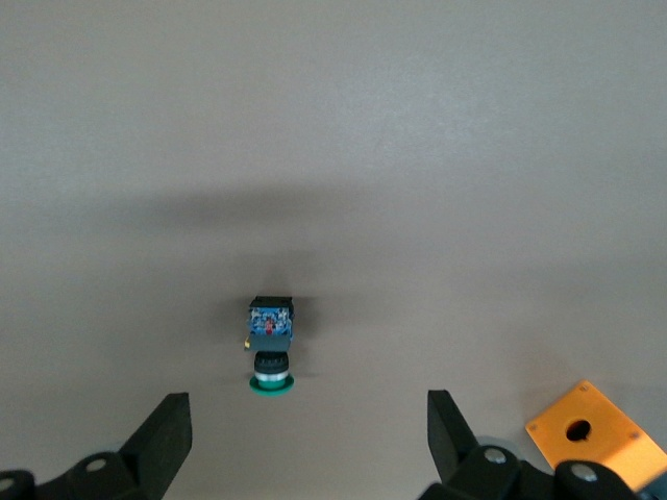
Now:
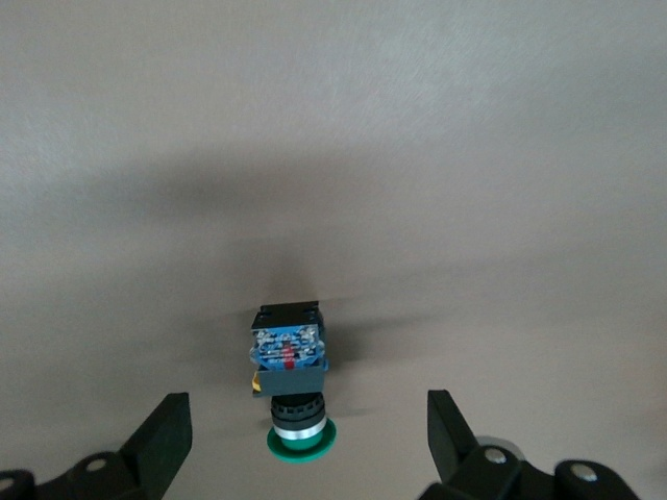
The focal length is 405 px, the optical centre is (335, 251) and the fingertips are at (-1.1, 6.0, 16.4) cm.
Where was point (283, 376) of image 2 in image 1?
[265, 339]
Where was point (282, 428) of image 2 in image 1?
[260, 373]
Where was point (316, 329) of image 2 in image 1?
[287, 311]
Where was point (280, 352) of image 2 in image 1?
[264, 323]
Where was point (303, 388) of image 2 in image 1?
[276, 348]
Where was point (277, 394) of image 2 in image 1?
[260, 350]
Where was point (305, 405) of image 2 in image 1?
[276, 359]
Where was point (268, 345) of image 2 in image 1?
[257, 318]
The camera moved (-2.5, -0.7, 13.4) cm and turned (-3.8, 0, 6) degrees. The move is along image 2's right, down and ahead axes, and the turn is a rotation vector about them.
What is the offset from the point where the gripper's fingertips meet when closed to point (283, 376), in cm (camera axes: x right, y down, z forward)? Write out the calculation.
Match in image 1: (265, 339)
Lens distortion: small
Corrected for the turn = (265, 339) rotated by (3.8, 0, -6) degrees = (274, 318)
Disparity in y = 318 − 376 = -58 px
Pixels from centre = 318 − 251 = 67 px
Depth = (focal length × move down − pixels from centre × move ahead) ÷ disparity = (405 × (-0.7) − 67 × 13.4) ÷ (-58) = (-283.5 − 897.8) ÷ (-58) = -1181.3 ÷ (-58) = 20.4 cm
Right of the camera = (x − centre x) × depth ÷ focal length = (283 − 335) × 20.4 ÷ 405 = -2.6 cm
Down from the camera = (y − centre y) × depth ÷ focal length = (376 − 251) × 20.4 ÷ 405 = 6.3 cm
From the fingertips = (right, down, depth) − fingertips = (-2.6, 6.3, 20.4) − (-1.1, 6.0, 16.4) = (-1.5, 0.3, 4.0) cm
Between the fingers? no
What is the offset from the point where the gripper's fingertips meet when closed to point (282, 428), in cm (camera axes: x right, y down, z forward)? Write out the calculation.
Match in image 1: (260, 373)
Lens distortion: small
Corrected for the turn = (260, 373) rotated by (3.8, 0, -6) degrees = (273, 351)
Disparity in y = 351 − 428 = -77 px
Pixels from centre = 351 − 251 = 100 px
Depth = (focal length × move down − pixels from centre × move ahead) ÷ disparity = (405 × (-0.7) − 100 × 13.4) ÷ (-77) = (-283.5 − 1340) ÷ (-77) = -1623.5 ÷ (-77) = 21.1 cm
Right of the camera = (x − centre x) × depth ÷ focal length = (282 − 335) × 21.1 ÷ 405 = -2.8 cm
Down from the camera = (y − centre y) × depth ÷ focal length = (428 − 251) × 21.1 ÷ 405 = 9.2 cm
From the fingertips = (right, down, depth) − fingertips = (-2.8, 9.2, 21.1) − (-1.1, 6.0, 16.4) = (-1.7, 3.2, 4.7) cm
Between the fingers? no
